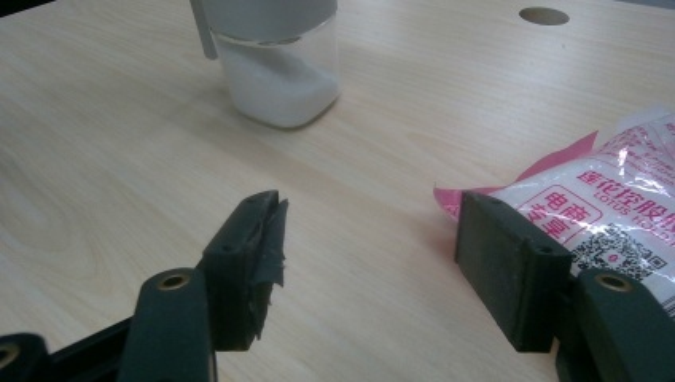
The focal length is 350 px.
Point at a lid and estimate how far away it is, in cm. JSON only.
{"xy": [253, 19], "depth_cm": 19.5}
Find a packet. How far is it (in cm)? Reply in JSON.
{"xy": [591, 194], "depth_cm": 14.3}
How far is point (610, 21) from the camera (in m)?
0.36
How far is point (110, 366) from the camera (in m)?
0.06
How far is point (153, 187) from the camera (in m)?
0.22
